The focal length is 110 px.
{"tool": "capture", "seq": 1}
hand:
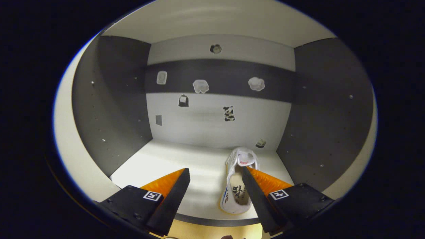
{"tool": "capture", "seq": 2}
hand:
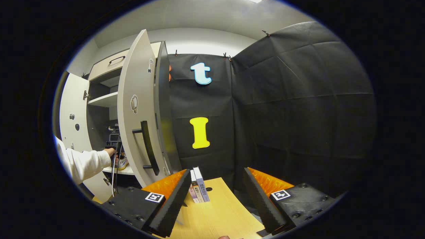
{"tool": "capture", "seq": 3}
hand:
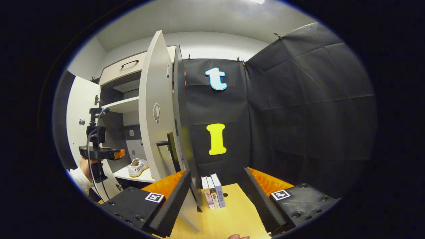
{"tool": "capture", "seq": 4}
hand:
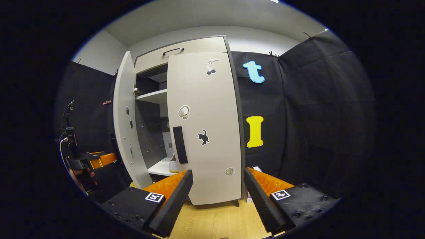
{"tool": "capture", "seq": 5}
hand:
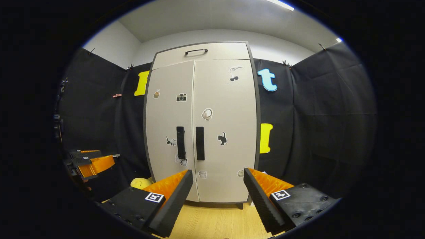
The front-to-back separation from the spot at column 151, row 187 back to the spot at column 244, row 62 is 34.9 centimeters.
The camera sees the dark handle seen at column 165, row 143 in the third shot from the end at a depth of 20.0 centimeters.
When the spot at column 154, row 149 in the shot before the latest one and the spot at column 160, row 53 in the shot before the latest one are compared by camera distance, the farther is the spot at column 154, row 149 in the shot before the latest one.
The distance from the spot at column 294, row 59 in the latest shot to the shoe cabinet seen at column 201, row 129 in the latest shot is 163.6 centimeters.
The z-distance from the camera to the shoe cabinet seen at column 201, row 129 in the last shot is 42.6 centimeters.
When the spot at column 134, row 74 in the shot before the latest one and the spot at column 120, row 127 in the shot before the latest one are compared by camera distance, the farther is the spot at column 134, row 74 in the shot before the latest one.
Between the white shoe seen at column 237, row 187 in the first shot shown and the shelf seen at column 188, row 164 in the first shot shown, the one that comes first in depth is the white shoe.
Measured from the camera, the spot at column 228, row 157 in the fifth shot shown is 41.8 centimeters away.
